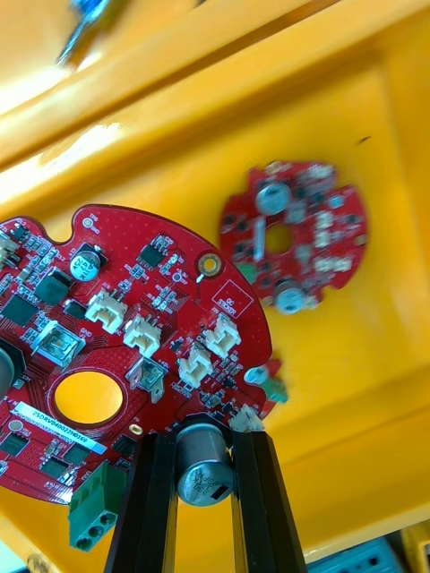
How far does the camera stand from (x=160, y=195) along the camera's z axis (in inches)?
8.26

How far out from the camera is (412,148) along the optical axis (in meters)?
0.206

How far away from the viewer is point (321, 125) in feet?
0.665

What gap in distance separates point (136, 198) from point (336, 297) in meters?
0.148

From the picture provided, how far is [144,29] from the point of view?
180 mm

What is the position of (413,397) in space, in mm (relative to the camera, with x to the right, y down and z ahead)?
(167, 96, 281)

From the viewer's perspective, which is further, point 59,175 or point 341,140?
point 341,140

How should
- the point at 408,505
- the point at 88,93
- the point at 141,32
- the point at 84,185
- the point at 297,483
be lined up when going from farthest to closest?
the point at 297,483 → the point at 408,505 → the point at 84,185 → the point at 141,32 → the point at 88,93

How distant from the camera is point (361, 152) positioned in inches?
8.26

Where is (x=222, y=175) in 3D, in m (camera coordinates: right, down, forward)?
(0.010, -0.061, 0.208)

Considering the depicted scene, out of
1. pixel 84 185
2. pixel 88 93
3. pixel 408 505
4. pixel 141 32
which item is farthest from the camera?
pixel 408 505

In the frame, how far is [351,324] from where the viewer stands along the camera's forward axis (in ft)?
0.825

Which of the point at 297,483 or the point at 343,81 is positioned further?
the point at 297,483

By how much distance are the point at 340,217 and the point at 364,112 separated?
6.1cm

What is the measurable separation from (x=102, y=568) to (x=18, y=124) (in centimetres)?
30.3

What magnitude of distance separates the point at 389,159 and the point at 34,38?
0.685 feet

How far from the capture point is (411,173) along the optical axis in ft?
0.701

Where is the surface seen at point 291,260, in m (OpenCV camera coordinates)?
(0.054, -0.011, 0.221)

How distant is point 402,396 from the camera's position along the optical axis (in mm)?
280

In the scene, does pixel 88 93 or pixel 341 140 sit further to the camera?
pixel 341 140

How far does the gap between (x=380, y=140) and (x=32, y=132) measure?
18.8cm

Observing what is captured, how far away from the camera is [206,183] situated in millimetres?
209

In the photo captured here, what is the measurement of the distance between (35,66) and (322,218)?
178mm
